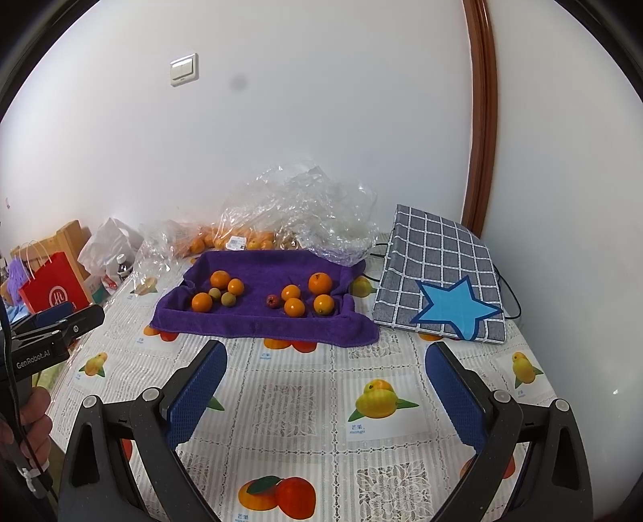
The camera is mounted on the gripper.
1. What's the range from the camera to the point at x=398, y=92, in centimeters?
48.4
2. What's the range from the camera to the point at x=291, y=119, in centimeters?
53.2
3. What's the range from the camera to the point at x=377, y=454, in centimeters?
21.9
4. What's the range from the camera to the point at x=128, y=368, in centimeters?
29.4
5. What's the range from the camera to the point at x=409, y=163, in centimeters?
59.1
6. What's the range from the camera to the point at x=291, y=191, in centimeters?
58.3
